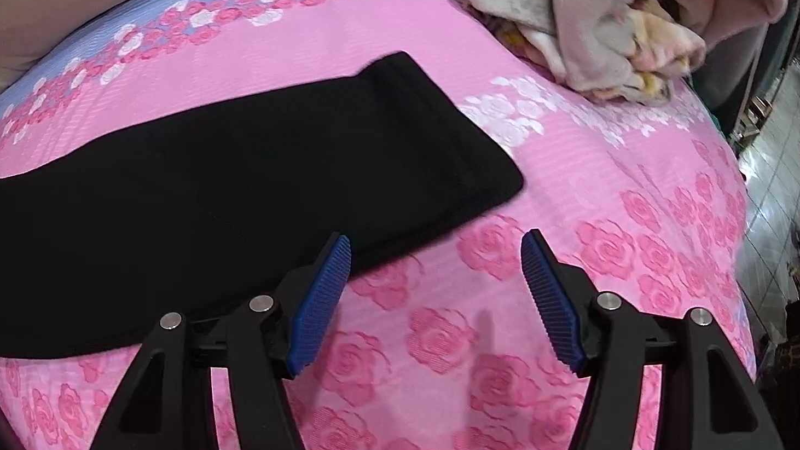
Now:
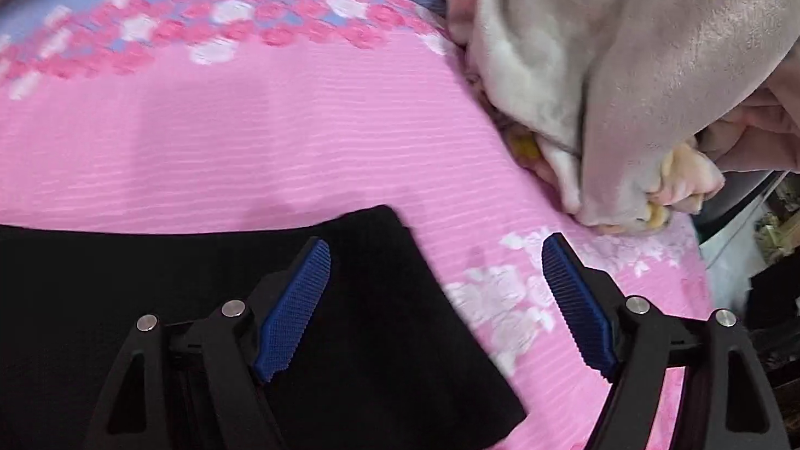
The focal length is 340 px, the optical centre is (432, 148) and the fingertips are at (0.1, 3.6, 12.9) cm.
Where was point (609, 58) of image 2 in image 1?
out of view
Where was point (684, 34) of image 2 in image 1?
out of view
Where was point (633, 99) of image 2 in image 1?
out of view
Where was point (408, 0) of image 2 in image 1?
out of view
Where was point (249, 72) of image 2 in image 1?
[296, 24]
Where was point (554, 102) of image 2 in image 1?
out of view
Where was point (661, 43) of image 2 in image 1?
out of view
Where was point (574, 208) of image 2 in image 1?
[561, 73]
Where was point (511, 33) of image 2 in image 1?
out of view
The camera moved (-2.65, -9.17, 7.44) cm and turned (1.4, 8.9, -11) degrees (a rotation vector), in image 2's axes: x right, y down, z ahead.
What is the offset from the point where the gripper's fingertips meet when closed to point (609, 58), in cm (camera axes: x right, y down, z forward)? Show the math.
Same point in image 1: out of view, so can't triangulate
Depth by eye ≈ 23.4 cm
Right of the camera ≈ 13.9 cm
Down from the camera ≈ -7.1 cm
Offset = (right, down, depth) - fingertips = (13.9, -7.1, 23.4) - (0.1, 3.6, 12.9) = (13.8, -10.7, 10.5) cm
Between the fingers? no
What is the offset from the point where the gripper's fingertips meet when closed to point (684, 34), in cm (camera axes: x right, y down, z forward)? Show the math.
Same point in image 1: out of view, so can't triangulate
Depth by eye ≈ 17.2 cm
Right of the camera ≈ 17.0 cm
Down from the camera ≈ -7.7 cm
Offset = (right, down, depth) - fingertips = (17.0, -7.7, 17.2) - (0.1, 3.6, 12.9) = (16.9, -11.3, 4.3) cm
Between the fingers? no
